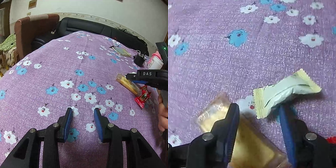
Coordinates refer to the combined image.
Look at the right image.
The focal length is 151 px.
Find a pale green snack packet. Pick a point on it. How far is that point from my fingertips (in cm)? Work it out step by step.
Where the fingertips would meet: at (260, 109), depth: about 12.9 cm
Pale green snack packet: at (286, 92), depth: about 12.1 cm
Ahead = object depth - fingertip depth = 12.1 - 12.9 = -0.8 cm
Right of the fingertips: about 2.1 cm
Down from the fingertips: about -1.7 cm
Distance = sqrt(ahead^2 + right^2 + down^2) = sqrt((-0.8)^2 + 2.1^2 + (-1.7)^2) = 2.8 cm
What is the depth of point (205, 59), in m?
0.175
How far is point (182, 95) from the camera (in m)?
0.155
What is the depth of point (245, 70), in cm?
15.8
